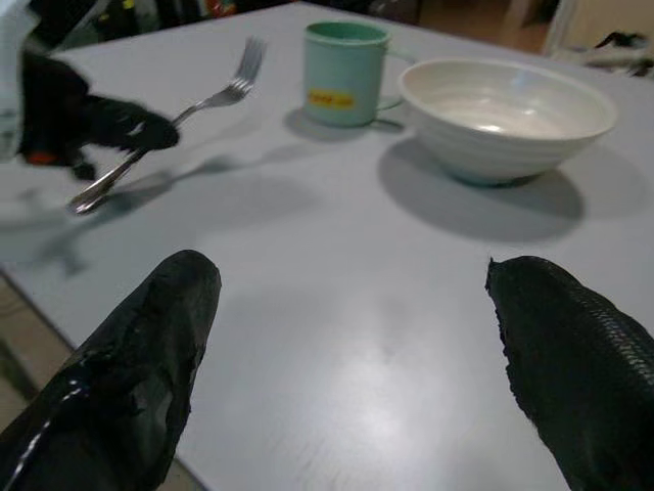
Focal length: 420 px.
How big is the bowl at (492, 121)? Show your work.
Actual span ≈ 14.4 cm
Edge pixels: (412, 121), (615, 121)
Span in pixels = 615 − 412 = 203 px
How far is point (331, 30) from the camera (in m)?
0.412
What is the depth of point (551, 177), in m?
0.356
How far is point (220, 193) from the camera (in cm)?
32.5
